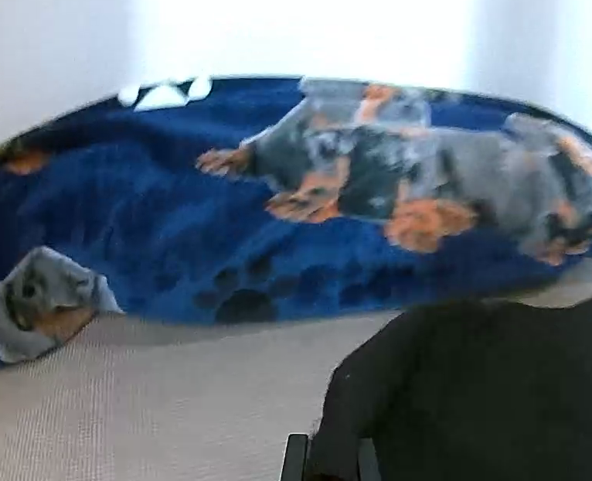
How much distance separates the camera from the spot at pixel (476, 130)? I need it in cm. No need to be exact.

roughly 44 centimeters

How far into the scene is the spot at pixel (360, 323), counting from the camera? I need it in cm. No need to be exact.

roughly 40 centimeters

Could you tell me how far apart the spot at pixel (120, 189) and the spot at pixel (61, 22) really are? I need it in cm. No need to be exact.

roughly 21 centimeters

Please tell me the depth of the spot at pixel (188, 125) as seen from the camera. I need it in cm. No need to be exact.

roughly 38 centimeters

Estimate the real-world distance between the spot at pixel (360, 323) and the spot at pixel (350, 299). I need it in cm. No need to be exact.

roughly 2 centimeters

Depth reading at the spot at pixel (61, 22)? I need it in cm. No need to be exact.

roughly 39 centimeters

